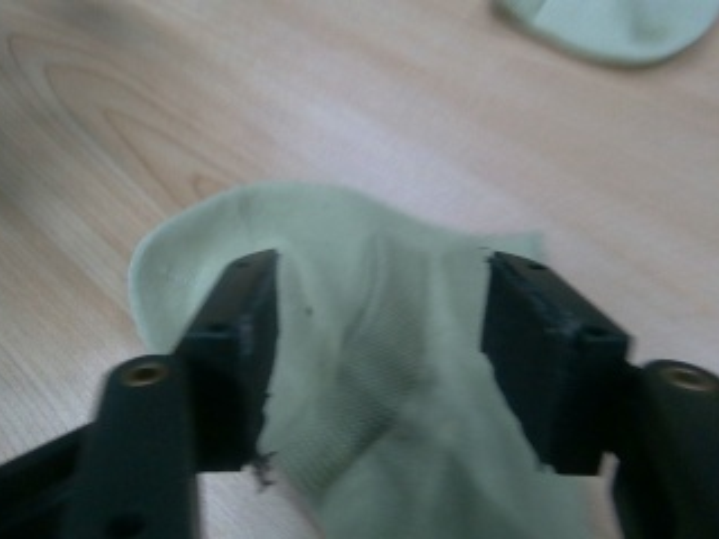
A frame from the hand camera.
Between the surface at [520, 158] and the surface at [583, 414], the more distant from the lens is the surface at [520, 158].
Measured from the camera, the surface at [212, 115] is 17 centimetres away.
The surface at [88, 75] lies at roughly 19 centimetres from the camera.
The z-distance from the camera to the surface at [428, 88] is 17 centimetres.
